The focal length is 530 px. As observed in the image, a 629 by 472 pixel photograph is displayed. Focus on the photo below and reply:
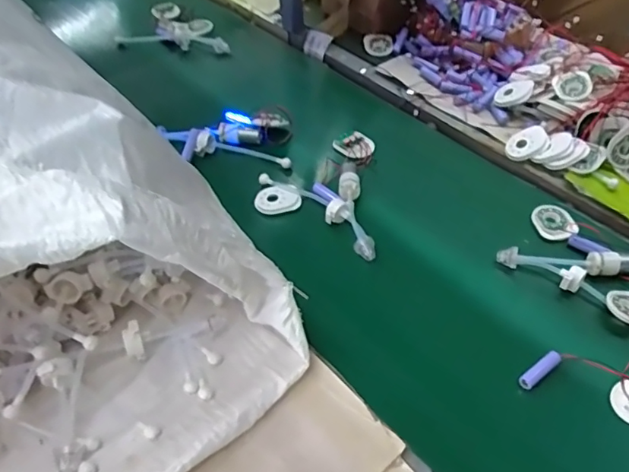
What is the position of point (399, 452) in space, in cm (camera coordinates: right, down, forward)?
(7.4, 18.8, 43.7)

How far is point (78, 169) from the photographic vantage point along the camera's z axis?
0.430 m

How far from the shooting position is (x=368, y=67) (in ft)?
3.115

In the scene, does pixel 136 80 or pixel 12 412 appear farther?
pixel 136 80

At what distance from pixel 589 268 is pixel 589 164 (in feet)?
0.611

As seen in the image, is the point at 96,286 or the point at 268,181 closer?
the point at 96,286

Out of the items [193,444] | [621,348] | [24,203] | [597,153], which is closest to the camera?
[24,203]

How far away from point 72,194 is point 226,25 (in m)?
1.053

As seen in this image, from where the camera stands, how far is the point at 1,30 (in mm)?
530

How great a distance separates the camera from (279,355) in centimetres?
52.6

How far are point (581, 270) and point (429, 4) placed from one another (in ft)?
1.884

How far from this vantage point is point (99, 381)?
0.523 metres

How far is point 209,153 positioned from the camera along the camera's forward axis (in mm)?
812

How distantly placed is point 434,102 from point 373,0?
0.850ft

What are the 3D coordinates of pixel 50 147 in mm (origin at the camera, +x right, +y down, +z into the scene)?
(-195, -64, 427)

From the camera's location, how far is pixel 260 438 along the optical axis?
0.465m

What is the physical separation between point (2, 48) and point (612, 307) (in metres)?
0.634

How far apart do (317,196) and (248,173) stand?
11.8 cm

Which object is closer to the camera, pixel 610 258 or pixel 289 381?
pixel 289 381

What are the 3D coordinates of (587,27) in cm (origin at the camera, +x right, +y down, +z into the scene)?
(110.4, -83.1, 213.7)

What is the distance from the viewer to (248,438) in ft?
1.533

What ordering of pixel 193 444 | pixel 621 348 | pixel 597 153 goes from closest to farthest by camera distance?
pixel 193 444, pixel 621 348, pixel 597 153

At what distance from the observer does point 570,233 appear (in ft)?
2.071
